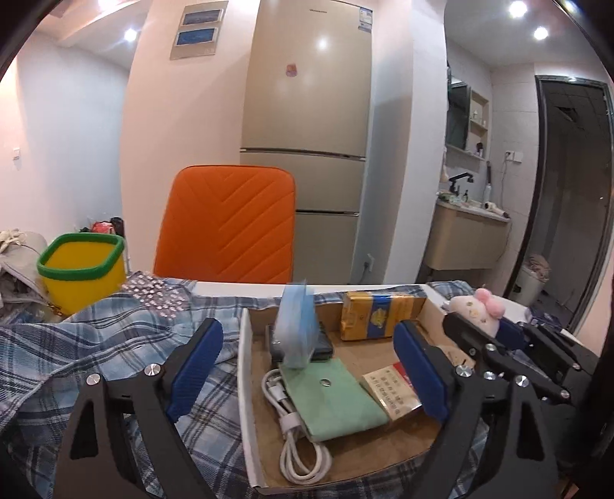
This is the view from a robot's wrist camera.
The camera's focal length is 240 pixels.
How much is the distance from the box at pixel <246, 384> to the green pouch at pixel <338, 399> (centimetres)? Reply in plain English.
The vector from the box at pixel <246, 384> to the green pouch at pixel <338, 399> has a length of 7.6 centimeters.
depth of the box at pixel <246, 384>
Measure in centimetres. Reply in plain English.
Measured from the camera, the box at pixel <246, 384> is 16.1 centimeters away.
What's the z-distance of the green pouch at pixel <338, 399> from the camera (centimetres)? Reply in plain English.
In this image, the depth of the green pouch at pixel <338, 399> is roughly 16.8 centimeters.
